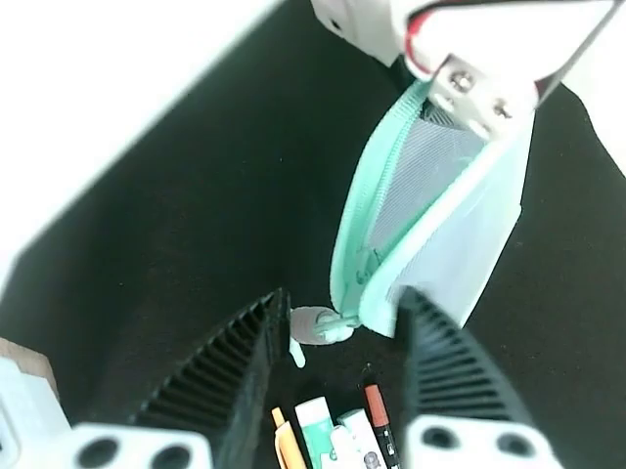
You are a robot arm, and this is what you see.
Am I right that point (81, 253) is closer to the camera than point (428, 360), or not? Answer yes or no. No.
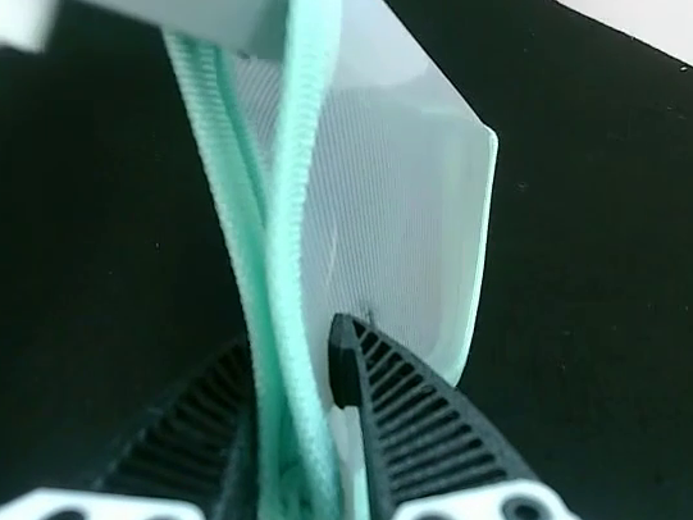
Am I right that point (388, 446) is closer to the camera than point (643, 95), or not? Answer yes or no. Yes.
